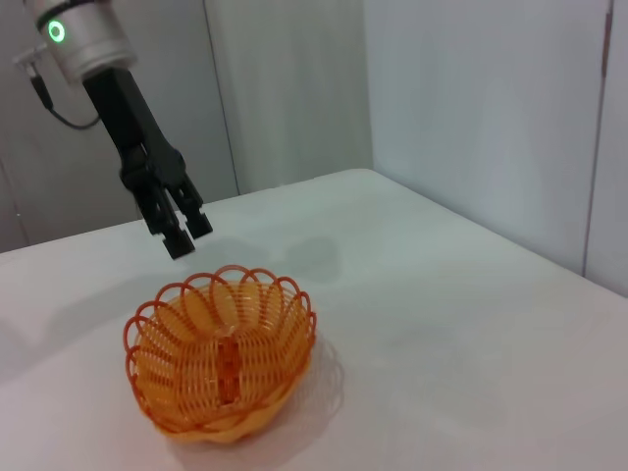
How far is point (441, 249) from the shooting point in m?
0.640

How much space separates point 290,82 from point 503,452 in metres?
0.942

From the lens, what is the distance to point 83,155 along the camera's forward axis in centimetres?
149.4

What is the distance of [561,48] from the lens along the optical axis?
1.702 feet

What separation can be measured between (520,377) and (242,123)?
1215mm

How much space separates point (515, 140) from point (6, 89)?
4.014 feet

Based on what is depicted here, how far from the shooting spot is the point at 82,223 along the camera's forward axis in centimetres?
157.1

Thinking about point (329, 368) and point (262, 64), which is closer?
point (329, 368)

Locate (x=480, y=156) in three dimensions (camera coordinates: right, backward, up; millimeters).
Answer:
(176, -658, 89)

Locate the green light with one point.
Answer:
(58, 32)

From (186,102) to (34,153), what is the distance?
1.294 feet

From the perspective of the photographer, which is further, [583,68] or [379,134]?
[379,134]

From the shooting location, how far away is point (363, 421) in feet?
1.361

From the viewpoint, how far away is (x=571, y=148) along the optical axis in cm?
54.0

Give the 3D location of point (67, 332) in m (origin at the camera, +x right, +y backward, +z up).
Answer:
(-0.231, -0.546, -0.087)

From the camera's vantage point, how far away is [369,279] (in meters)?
0.593

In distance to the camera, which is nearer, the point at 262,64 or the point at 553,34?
the point at 553,34

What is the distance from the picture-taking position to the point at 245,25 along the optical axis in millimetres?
1317
